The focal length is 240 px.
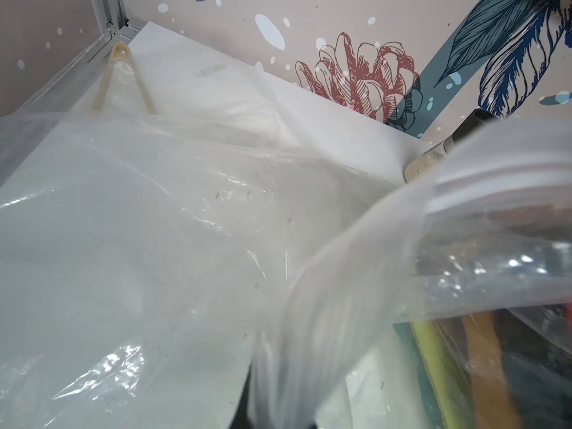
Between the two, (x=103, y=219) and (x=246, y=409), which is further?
(x=103, y=219)

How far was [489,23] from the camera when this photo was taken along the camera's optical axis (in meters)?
0.393

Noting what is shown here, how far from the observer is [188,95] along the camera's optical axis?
1.158 feet

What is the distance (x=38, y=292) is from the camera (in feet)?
0.650

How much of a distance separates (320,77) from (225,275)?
0.400 metres

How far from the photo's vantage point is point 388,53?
43.5cm

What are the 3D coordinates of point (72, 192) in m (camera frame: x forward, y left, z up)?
(0.242, 0.230, 0.022)

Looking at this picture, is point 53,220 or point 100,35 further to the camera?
point 100,35

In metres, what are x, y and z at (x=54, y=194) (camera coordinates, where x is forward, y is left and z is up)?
(0.235, 0.244, 0.020)

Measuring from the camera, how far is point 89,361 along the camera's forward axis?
0.193 metres

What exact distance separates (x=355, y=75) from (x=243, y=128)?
25.6 cm

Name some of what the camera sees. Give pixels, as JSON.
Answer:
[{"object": "film", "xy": [113, 241]}]

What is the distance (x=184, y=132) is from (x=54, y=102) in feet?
0.601

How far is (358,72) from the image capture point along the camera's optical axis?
46.1 centimetres

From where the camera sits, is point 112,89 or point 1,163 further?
point 112,89

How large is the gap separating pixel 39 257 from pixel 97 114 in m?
0.177

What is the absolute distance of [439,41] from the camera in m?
0.416

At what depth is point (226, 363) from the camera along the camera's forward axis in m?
0.228
